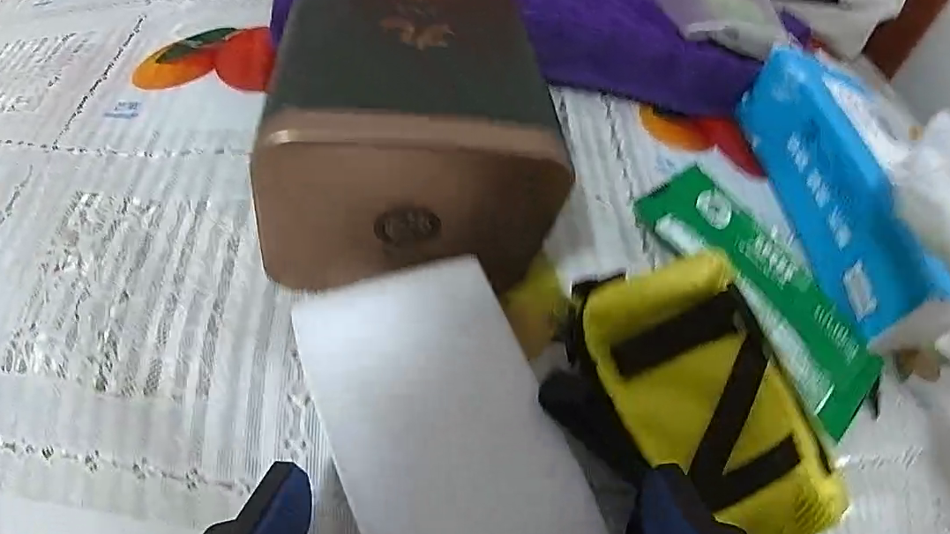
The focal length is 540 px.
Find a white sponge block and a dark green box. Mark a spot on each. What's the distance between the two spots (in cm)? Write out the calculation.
White sponge block: pixel (442, 441), depth ≈ 11.6 cm
Dark green box: pixel (407, 130), depth ≈ 11.7 cm
Gap across the image ≈ 7.0 cm
Depth gap = 11.7 - 11.6 = 0.1 cm
Distance = √(gap across the image² + depth gap²) = √(7.0² + 0.1²) = 7.0 cm
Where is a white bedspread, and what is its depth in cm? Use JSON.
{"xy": [43, 290], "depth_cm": 13.5}
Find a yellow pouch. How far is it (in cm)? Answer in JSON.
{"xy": [714, 405], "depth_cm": 15.0}
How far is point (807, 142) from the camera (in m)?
0.219
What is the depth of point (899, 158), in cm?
20.4
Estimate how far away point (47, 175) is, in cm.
15.5
